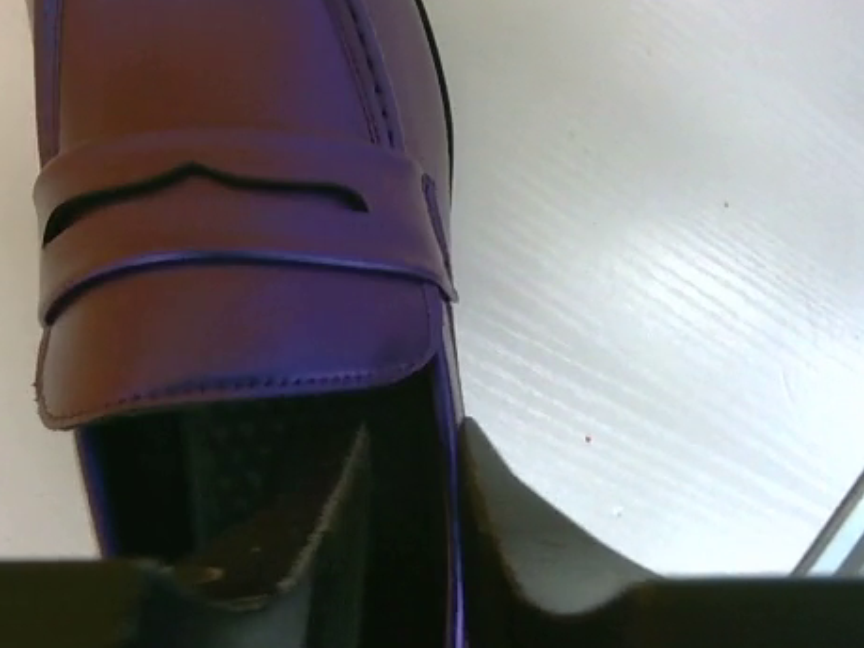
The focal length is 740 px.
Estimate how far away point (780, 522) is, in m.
0.251
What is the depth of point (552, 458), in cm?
24.0
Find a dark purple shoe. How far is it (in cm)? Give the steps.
Position in the image: (243, 113)
Edges: (42, 347), (450, 332)
Size in the image = √((450 - 42)² + (347 - 332)²) = 408 px
Real size ≈ 7.9 cm
Depth = focal length · real size / size in the image = 740 · 7.9 / 408 = 14.3 cm
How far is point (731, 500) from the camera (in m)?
0.248
